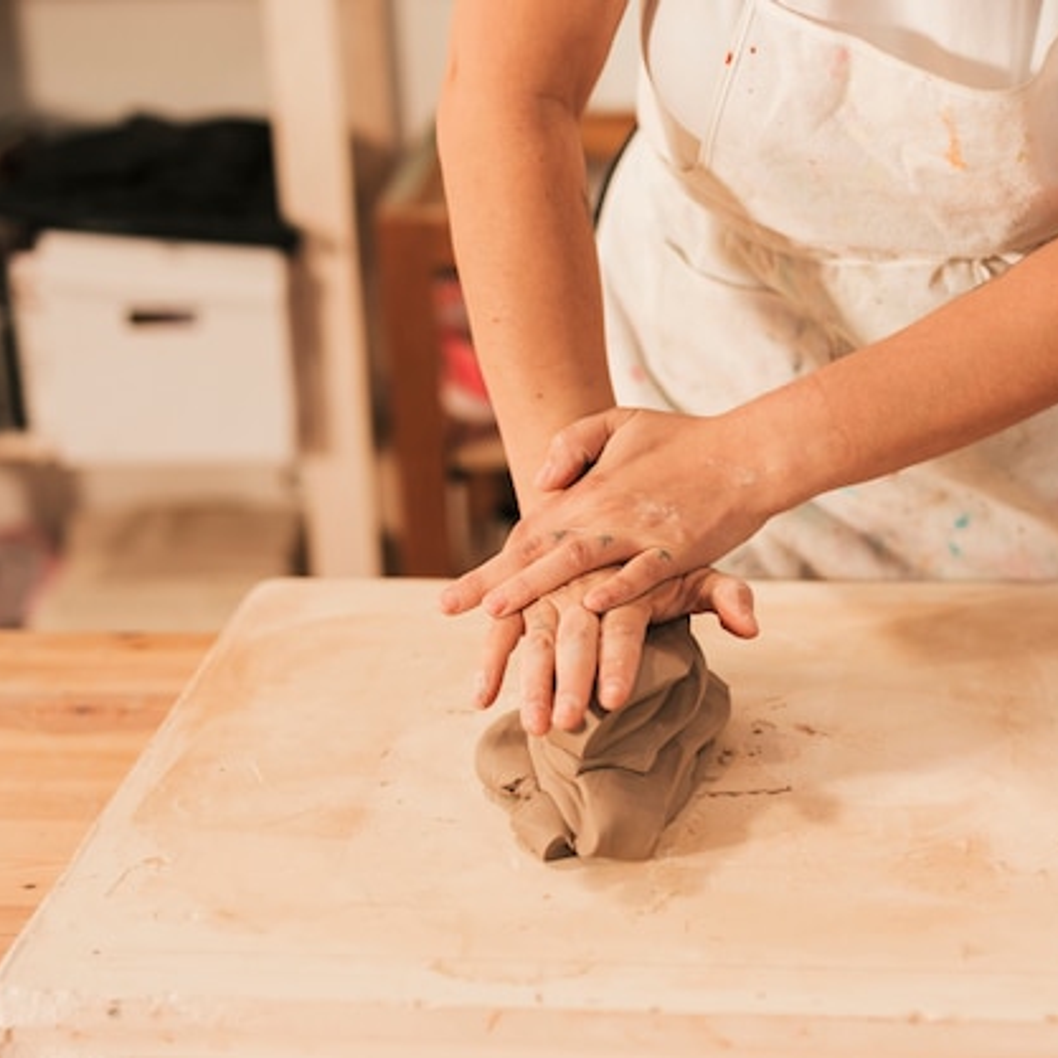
Question: Width of the white storage box please. In feet, please.
Answer: I'd put it at 1.1ft.

